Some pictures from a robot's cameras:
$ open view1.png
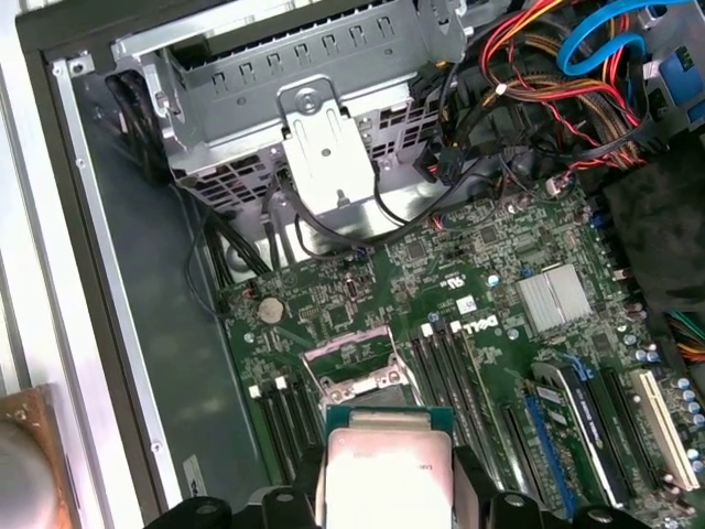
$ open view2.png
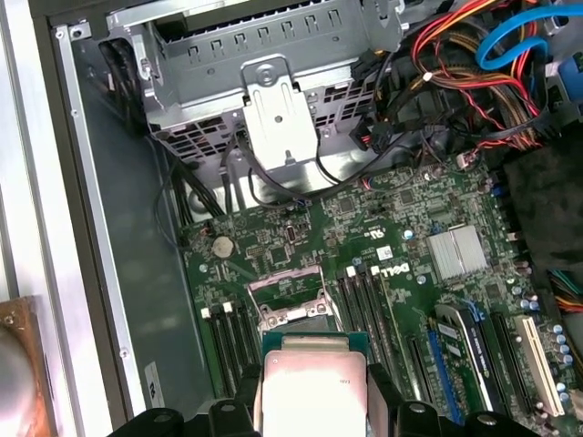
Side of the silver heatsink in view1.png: right.
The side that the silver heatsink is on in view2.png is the right.
